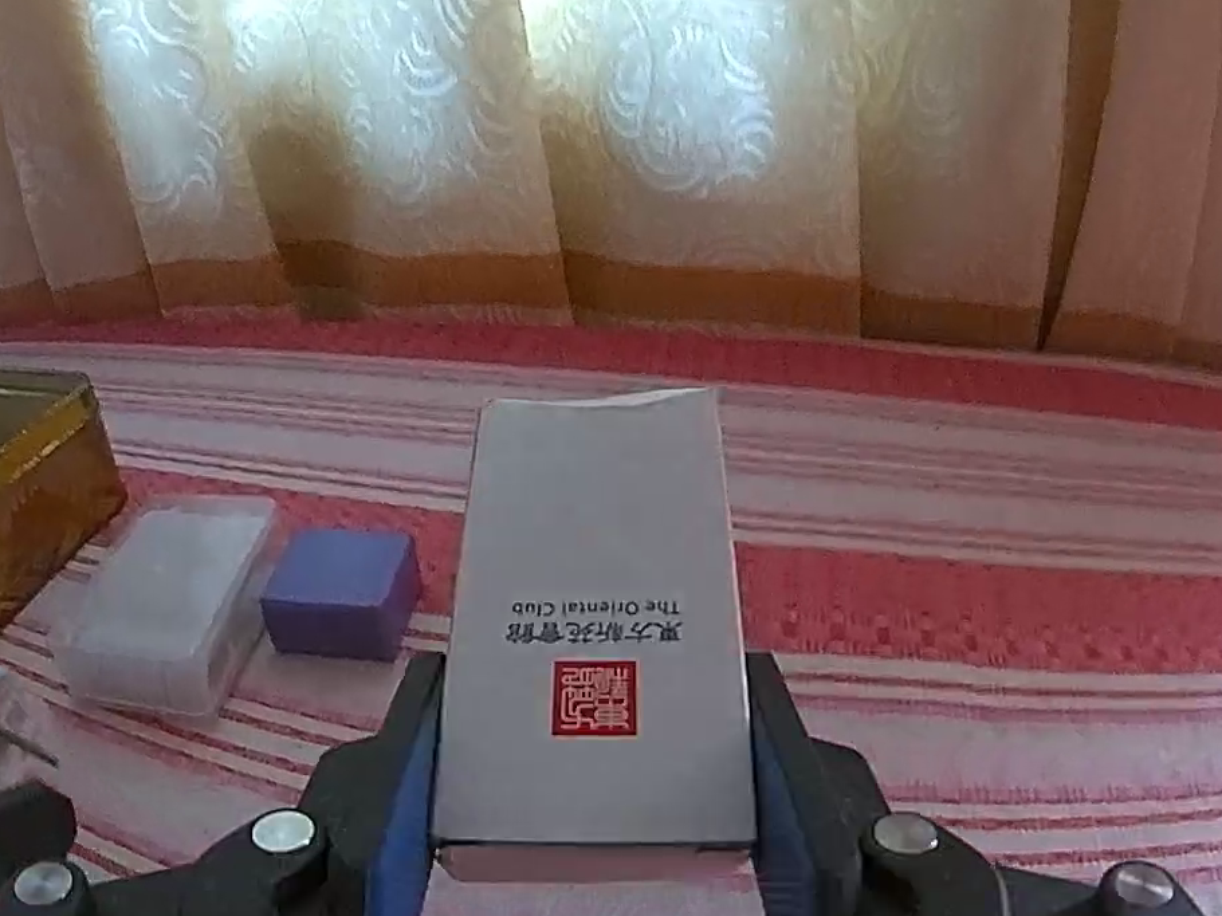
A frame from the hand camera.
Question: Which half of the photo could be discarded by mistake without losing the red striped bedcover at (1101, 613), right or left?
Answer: Left

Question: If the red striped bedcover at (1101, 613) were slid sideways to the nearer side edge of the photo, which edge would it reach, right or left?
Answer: Right

